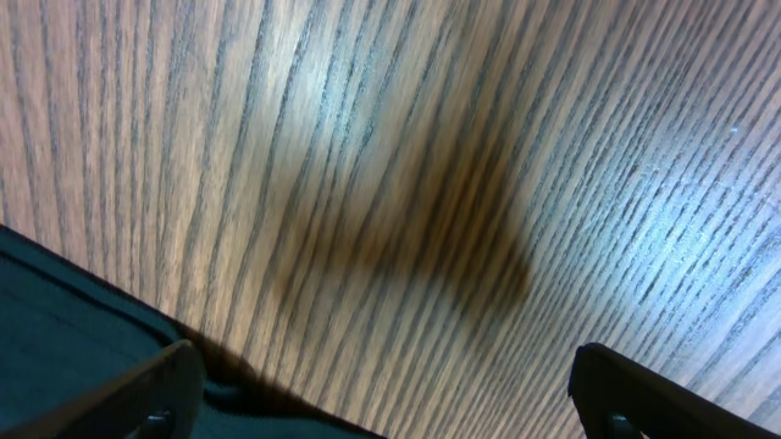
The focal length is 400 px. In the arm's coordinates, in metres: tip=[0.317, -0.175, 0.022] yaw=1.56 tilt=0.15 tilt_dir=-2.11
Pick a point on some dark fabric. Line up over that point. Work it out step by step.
Dark fabric: pixel (79, 331)
Where the gripper would land: (399, 296)
Offset right in the image ≈ -0.121 m
Offset up in the image ≈ -0.026 m
Image right, in the arm's axes = (cos(yaw), sin(yaw)) = (cos(1.56), sin(1.56)) = (0.011, 1.000)
Image up, in the arm's axes = (-sin(yaw), cos(yaw)) = (-1.000, 0.011)
Move = offset right × image right + offset up × image up = -0.121 × (0.011, 1.000) + (-0.026) × (-1.000, 0.011) = (0.025, -0.121) m
Target = tip + move = (0.317, -0.175) + (0.025, -0.121) = (0.342, -0.296) m
Distance to move = √(0.025² + (-0.121)²) = 0.124 m
Lined up already (within 0.02 m)? 0.124 ≥ 0.02, so no
